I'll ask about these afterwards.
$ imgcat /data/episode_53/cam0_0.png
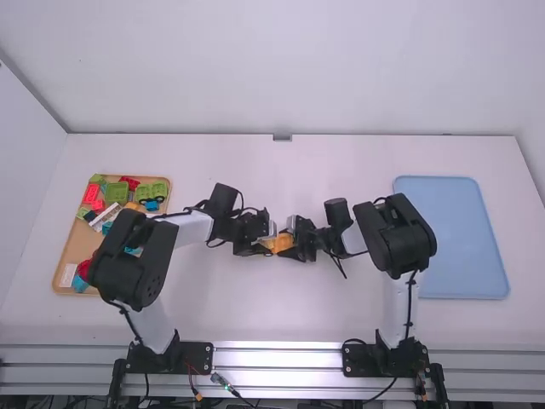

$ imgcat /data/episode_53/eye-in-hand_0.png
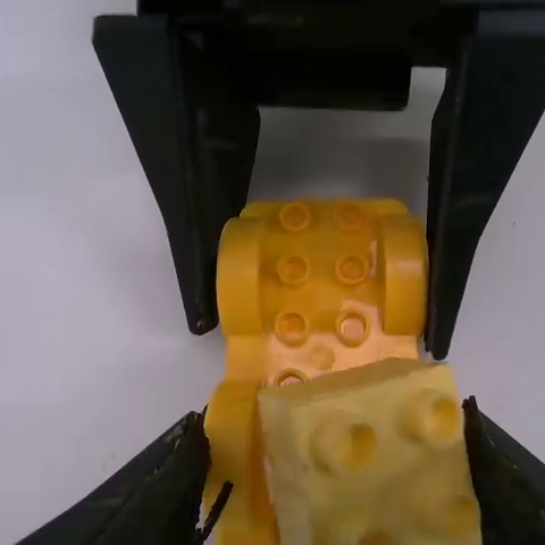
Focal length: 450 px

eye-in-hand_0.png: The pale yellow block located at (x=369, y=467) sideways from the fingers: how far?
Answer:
right: 0.3 inches
